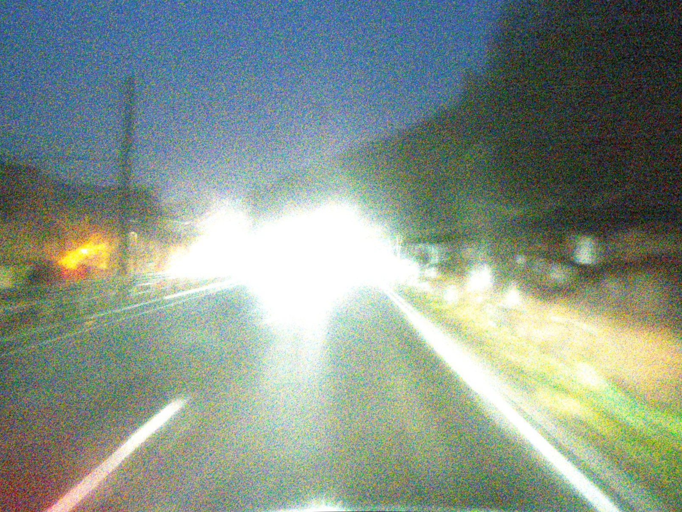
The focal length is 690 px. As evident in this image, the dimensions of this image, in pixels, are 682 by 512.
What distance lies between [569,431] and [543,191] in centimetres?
2200

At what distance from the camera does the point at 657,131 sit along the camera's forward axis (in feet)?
53.7

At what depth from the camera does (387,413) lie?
22.2 ft

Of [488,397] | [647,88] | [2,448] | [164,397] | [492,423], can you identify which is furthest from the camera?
[647,88]

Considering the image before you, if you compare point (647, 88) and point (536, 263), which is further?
point (647, 88)

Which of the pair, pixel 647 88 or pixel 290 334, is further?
pixel 647 88

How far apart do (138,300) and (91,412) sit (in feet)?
48.5

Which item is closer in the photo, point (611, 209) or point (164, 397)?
point (164, 397)

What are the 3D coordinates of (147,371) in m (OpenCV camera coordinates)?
(-2.50, 1.42, 9.03)

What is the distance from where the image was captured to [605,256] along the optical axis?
791 cm

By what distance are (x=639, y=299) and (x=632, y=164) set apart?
12.2m

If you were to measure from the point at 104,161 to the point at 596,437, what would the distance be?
30893 millimetres

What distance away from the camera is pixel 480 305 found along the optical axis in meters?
14.7

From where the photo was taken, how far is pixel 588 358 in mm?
8012

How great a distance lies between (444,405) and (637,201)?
1000 cm

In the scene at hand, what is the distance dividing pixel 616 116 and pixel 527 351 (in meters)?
12.6

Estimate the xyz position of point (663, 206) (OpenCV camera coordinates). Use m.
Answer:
(6.11, -0.90, 12.84)

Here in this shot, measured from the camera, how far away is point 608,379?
731 cm

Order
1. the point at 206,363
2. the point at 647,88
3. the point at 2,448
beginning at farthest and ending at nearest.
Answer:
1. the point at 647,88
2. the point at 206,363
3. the point at 2,448

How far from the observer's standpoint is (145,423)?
628 centimetres

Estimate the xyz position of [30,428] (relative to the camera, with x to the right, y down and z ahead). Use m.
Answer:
(-2.51, 1.33, 5.67)

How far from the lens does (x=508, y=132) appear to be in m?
34.1

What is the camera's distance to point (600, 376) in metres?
7.39
